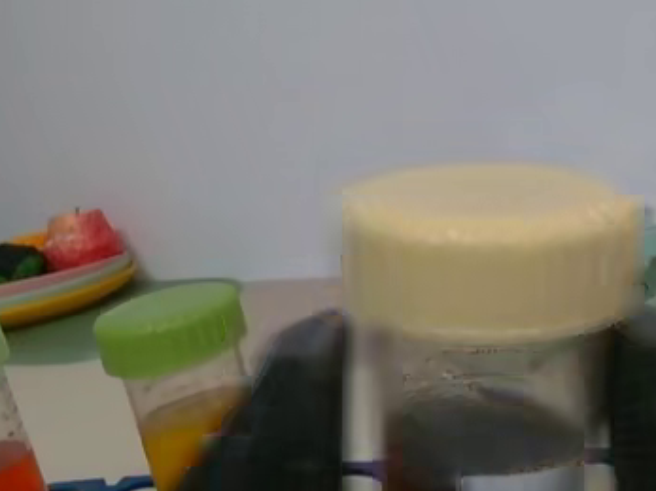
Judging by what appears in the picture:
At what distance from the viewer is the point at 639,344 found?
0.257 ft

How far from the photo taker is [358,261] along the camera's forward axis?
0.084 m

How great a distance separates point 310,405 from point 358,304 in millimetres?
13

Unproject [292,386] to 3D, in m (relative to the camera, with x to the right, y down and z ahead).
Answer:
(-0.004, 0.015, 0.081)

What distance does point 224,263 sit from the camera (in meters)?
0.736

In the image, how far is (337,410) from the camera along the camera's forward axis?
0.257 feet

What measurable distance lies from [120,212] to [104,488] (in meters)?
0.571

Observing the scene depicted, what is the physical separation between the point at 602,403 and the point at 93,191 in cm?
77.2

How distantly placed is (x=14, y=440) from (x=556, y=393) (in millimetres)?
167

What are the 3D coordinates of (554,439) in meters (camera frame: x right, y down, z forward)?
(0.026, 0.022, 0.081)

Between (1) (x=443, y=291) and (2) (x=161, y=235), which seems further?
(2) (x=161, y=235)

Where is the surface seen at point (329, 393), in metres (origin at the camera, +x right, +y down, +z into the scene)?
(0.000, 0.016, 0.079)

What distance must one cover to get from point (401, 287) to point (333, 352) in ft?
0.043

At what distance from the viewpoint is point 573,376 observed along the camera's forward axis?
8.1cm

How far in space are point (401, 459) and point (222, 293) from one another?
0.326 ft

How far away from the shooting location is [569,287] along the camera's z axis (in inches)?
2.97

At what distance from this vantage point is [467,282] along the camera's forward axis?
0.246ft

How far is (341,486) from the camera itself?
7.5 centimetres

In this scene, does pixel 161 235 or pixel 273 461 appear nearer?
pixel 273 461

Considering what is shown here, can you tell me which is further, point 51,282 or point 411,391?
point 51,282

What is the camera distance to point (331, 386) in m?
0.081
